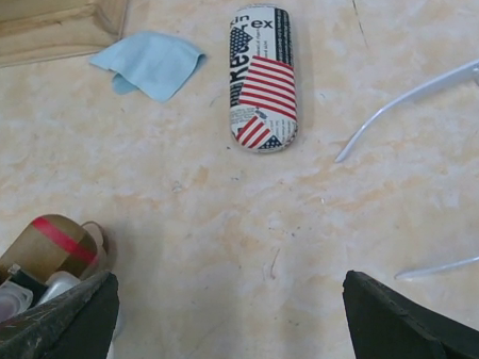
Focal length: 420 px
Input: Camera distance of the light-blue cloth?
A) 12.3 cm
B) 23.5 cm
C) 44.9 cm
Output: C) 44.9 cm
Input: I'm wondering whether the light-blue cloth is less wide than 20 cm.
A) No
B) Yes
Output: B) Yes
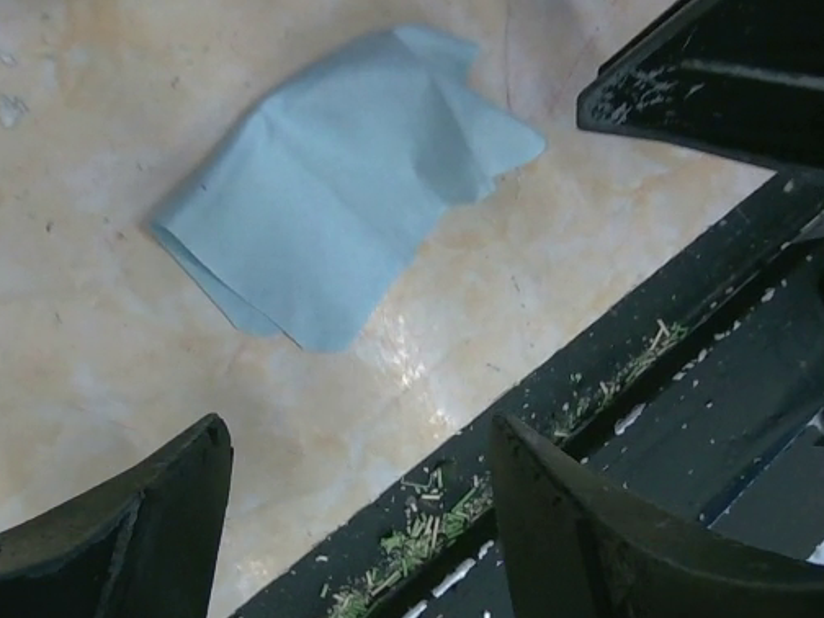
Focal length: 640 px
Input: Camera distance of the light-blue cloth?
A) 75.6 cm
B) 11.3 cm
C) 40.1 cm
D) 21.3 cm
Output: D) 21.3 cm
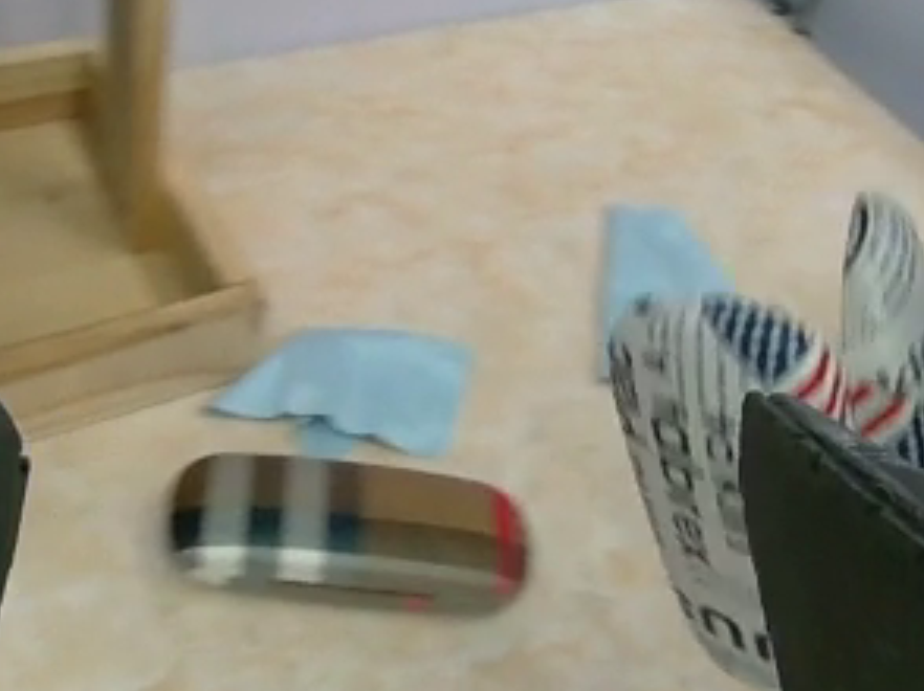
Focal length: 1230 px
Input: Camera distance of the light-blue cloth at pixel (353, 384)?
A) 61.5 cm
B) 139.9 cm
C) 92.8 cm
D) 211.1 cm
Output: A) 61.5 cm
